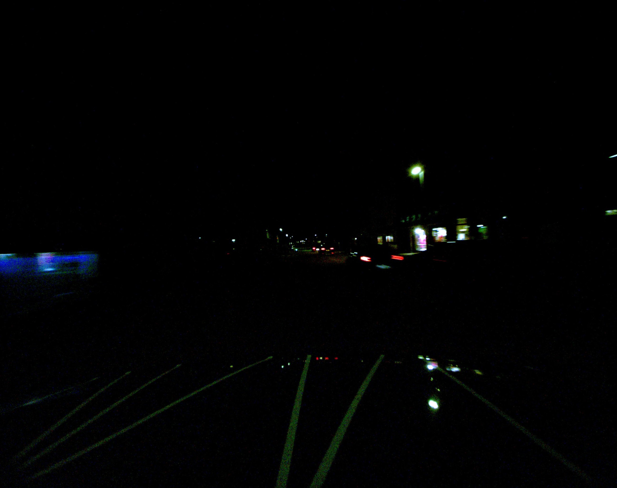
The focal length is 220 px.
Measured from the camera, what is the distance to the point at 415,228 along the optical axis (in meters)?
23.3

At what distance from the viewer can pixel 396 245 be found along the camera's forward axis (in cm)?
3189

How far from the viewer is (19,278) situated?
193 inches

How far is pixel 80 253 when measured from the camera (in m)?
5.69

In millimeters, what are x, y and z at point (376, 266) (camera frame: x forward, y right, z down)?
(7905, 2451, 738)

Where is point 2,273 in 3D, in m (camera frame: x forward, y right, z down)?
(4.62, -6.56, 0.58)

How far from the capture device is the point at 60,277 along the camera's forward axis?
5721 mm

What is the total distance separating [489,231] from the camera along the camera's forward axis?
1592cm

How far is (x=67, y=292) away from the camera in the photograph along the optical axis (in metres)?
5.61

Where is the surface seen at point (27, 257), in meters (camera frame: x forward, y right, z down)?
(4.57, -5.96, 0.23)

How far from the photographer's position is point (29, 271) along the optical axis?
503 centimetres

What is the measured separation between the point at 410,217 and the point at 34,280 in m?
26.3

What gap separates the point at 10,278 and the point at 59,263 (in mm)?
968

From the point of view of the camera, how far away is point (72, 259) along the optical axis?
5658mm
